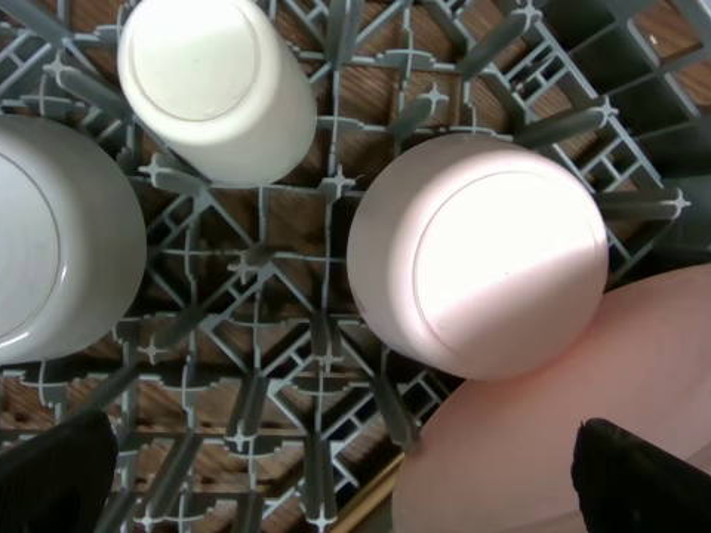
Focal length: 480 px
Input: What's the distance to the surface at (123, 400) from the camera position in cm?
Output: 27.4 cm.
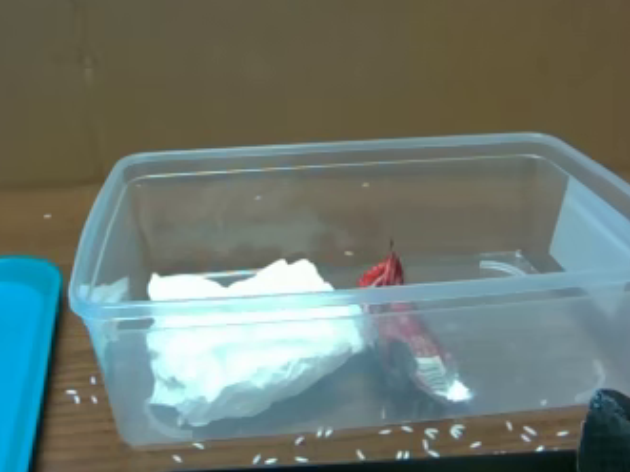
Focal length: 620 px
Input: What's the distance to the surface at (273, 413) from the camera position in cm?
Output: 32.9 cm.
